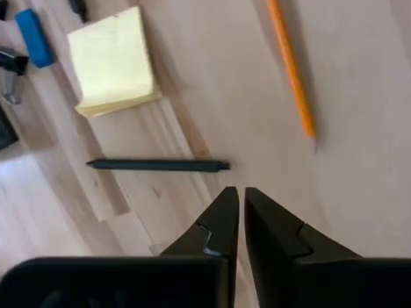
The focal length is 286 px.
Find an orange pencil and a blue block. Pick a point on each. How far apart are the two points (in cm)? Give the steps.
Orange pencil: at (289, 63), depth ≈ 20.8 cm
Blue block: at (33, 36), depth ≈ 26.0 cm
Gap across the image ≈ 22.7 cm
Depth gap = 26.0 − 20.8 = 5.2 cm
Straight-line distance = √(gap across the image² + depth gap²) = √(22.7² + 5.2²) = 23.3 cm
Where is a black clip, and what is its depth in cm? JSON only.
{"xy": [8, 57], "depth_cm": 26.8}
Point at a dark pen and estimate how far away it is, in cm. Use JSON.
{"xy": [156, 164], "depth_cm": 25.9}
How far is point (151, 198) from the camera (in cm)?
27.5
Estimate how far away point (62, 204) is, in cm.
30.9
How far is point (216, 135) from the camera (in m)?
0.241
